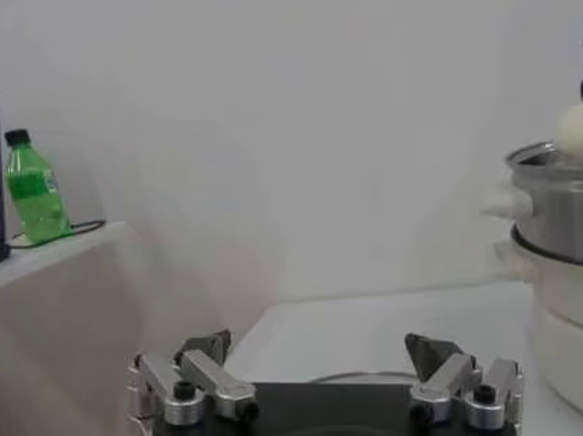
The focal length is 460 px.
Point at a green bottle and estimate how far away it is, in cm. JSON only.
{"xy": [36, 187], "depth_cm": 66.2}
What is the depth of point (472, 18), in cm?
62.7
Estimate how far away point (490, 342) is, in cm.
55.0
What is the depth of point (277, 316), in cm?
76.8
